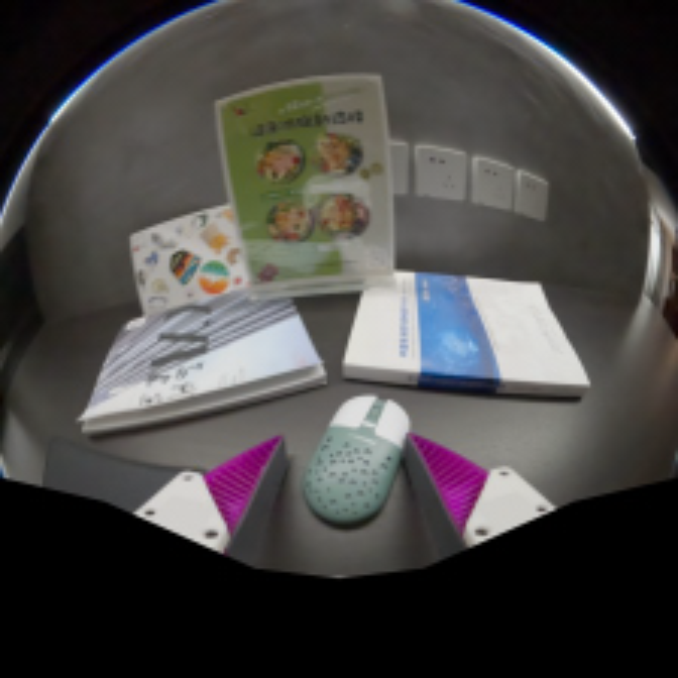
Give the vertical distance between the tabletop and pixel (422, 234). 8.4 centimeters.
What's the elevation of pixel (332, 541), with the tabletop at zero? 0.0 centimeters.
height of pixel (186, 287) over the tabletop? 3.6 centimeters.
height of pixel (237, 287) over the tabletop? 1.9 centimeters.
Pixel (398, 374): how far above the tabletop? 1.6 centimeters.
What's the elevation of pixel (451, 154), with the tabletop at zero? 23.0 centimeters.
